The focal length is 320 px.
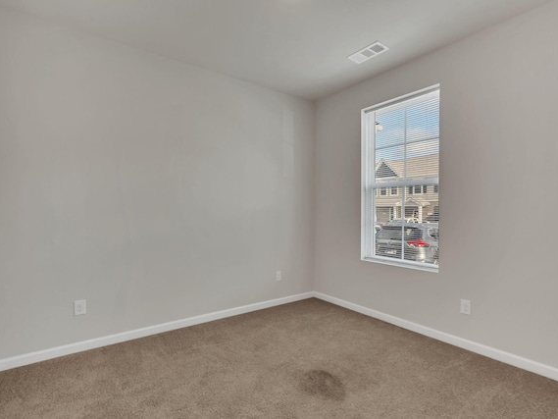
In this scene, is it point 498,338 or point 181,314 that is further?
point 181,314

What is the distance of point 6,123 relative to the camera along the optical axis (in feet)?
7.80

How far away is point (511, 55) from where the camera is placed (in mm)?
2491

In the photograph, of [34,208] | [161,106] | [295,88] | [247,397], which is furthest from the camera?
[295,88]

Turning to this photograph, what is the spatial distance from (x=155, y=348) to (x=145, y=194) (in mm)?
1374

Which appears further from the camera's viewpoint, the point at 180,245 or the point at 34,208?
the point at 180,245

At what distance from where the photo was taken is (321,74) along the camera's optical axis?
3482 millimetres

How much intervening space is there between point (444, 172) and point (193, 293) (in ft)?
8.96

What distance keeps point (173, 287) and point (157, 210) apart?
0.78m

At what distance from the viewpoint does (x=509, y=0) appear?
2269 mm

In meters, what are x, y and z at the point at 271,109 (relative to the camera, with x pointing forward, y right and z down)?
(3.93, -0.10, -1.24)

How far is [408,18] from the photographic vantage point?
2.47 metres

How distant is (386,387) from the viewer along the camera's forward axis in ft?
7.08

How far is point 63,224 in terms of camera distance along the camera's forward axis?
2.61 metres

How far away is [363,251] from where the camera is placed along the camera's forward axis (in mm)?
3729

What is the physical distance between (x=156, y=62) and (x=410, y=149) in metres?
2.69

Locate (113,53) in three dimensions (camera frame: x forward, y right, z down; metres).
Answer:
(2.84, -1.48, -1.39)

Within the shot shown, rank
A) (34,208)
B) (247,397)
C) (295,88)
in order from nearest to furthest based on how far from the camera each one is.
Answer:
1. (247,397)
2. (34,208)
3. (295,88)

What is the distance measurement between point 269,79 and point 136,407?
3.28m

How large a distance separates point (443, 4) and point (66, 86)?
9.86ft

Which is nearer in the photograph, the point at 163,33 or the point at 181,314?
the point at 163,33

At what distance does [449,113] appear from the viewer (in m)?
2.87

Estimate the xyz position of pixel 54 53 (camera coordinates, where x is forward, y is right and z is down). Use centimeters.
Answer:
(257, -181, -126)
